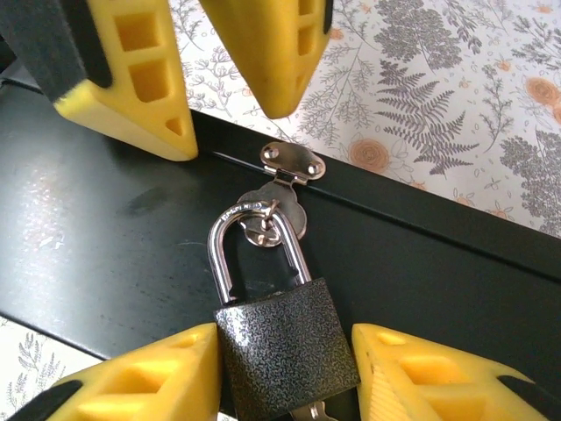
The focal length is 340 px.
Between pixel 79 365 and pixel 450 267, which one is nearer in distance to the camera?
pixel 450 267

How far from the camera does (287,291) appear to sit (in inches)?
3.41

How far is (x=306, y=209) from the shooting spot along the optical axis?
0.110 m

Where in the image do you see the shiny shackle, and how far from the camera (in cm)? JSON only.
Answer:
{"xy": [217, 250], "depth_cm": 9.8}

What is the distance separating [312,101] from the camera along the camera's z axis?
0.363 meters

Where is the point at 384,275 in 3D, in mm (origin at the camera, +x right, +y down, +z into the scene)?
(31, 20, 105)

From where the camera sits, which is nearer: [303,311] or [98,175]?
[303,311]

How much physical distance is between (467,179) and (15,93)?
350mm

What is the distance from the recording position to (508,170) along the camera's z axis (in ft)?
1.124

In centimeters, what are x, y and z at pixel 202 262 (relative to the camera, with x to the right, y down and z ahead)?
(-2.4, 1.6, 10.2)

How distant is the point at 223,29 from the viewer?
0.453ft

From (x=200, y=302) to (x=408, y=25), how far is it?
45.5cm

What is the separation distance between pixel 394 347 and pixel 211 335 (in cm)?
4.3

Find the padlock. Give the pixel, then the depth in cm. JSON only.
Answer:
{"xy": [285, 351], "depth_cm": 8.1}

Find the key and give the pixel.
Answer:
(308, 410)

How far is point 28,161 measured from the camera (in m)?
0.116

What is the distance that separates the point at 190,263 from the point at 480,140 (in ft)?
1.173

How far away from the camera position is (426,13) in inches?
17.28

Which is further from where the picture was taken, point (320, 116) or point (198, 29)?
point (198, 29)

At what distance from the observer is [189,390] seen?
6.3cm
